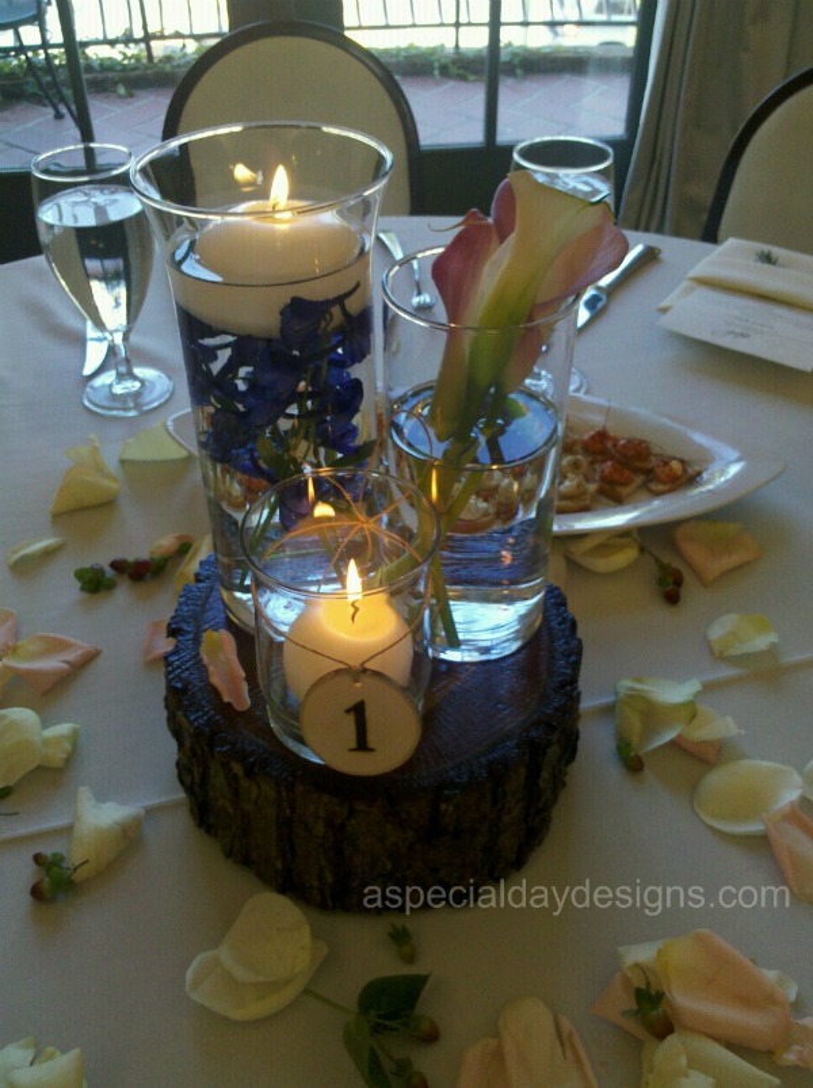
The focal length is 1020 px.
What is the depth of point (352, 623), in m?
0.606
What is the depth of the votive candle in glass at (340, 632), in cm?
59.2
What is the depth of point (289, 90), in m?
1.542
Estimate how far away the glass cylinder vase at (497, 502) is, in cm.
65.6
